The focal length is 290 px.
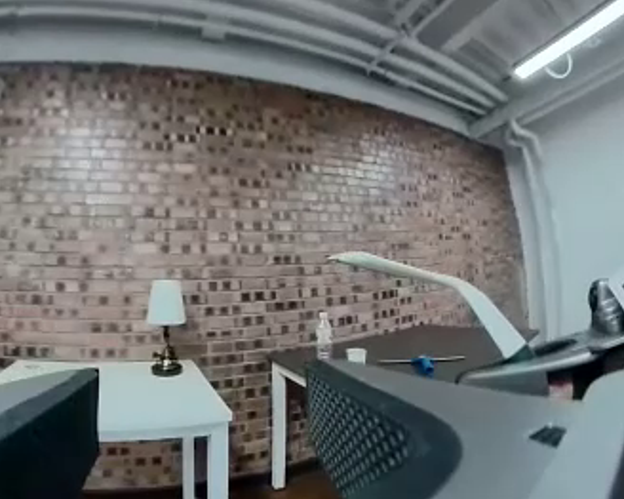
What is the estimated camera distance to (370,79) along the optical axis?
7.570 feet

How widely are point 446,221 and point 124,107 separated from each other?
8.368 ft

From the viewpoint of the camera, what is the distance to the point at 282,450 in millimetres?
1371

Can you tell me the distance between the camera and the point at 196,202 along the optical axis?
4.421ft

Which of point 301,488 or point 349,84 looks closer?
point 301,488

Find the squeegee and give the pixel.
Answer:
[423,364]

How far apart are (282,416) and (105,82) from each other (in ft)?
6.675

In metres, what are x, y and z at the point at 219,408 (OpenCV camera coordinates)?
(-0.242, 0.478, 0.771)

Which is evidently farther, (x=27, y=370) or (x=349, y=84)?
(x=349, y=84)

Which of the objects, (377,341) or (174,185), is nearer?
(174,185)

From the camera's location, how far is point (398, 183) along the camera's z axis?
2238mm

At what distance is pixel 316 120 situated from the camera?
1.889 m

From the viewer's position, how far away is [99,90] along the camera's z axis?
1.107 metres

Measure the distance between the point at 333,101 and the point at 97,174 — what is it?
1683 mm

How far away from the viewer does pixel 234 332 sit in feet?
4.523

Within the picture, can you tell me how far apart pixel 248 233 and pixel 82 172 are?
2.983 ft

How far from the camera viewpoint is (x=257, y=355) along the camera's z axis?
4.697 ft

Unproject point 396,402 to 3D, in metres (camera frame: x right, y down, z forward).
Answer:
(0.022, 0.036, 0.069)
